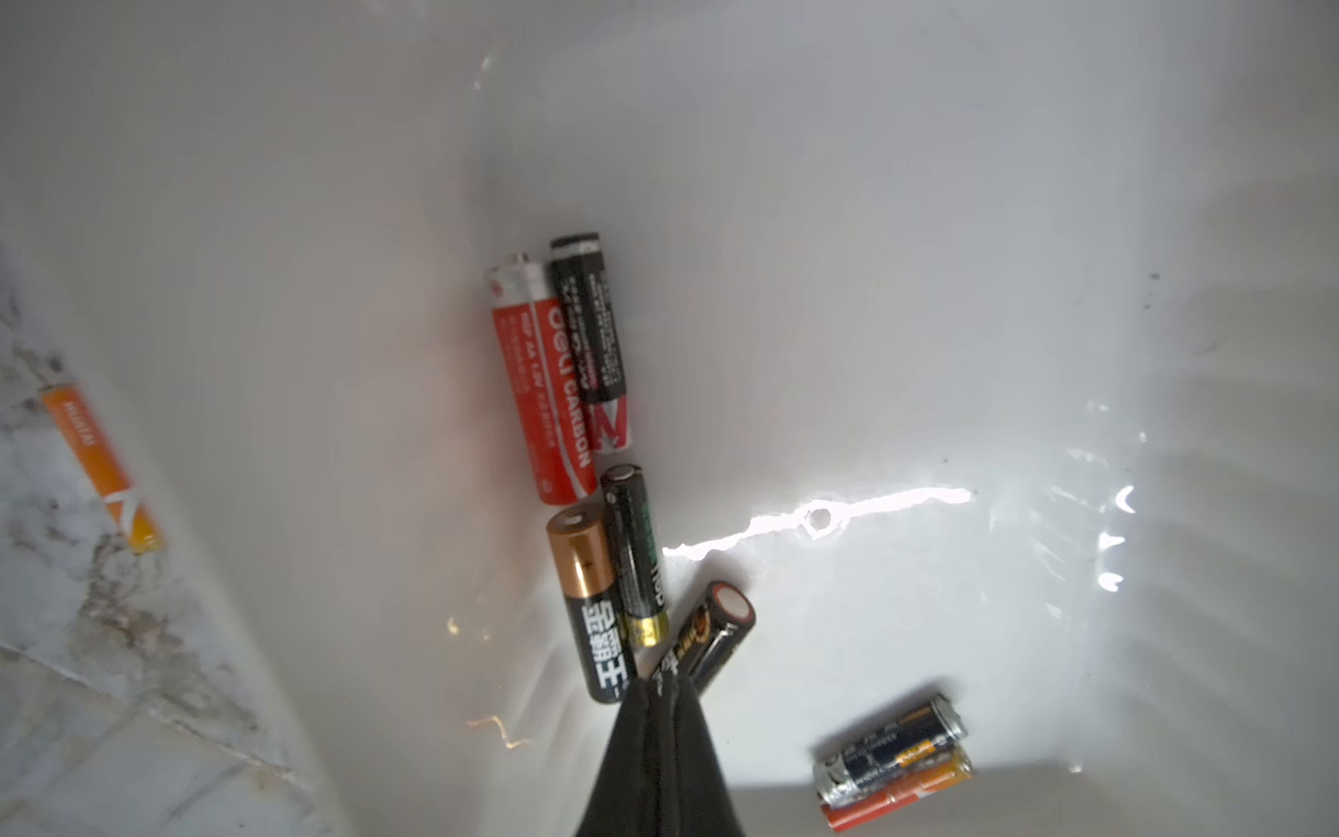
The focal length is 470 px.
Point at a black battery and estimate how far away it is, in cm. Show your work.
Location: (718, 623)
Endpoints: (686, 620), (733, 651)
Span in the image = √((733 − 686)² + (651 − 620)²) = 56 px
Physical span ≈ 1.4 cm
Depth = focal length × physical span ÷ span in the image = 470 × 1.4 ÷ 56 = 11.8 cm
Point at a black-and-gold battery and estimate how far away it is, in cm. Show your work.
Location: (621, 480)
Endpoints: (619, 465), (649, 646)
Span in the image = √((649 − 619)² + (646 − 465)²) = 183 px
Physical span ≈ 4.4 cm
Depth = focal length × physical span ÷ span in the image = 470 × 4.4 ÷ 183 = 11.3 cm
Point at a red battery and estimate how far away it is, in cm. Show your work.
Location: (527, 312)
Endpoints: (511, 387), (576, 371)
Span in the image = √((576 − 511)² + (387 − 371)²) = 67 px
Physical span ≈ 1.4 cm
Depth = focal length × physical span ÷ span in the image = 470 × 1.4 ÷ 67 = 9.8 cm
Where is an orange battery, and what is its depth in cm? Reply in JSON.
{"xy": [137, 518], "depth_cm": 13.3}
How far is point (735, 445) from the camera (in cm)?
11.0
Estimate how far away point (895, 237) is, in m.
0.093
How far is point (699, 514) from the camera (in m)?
0.117
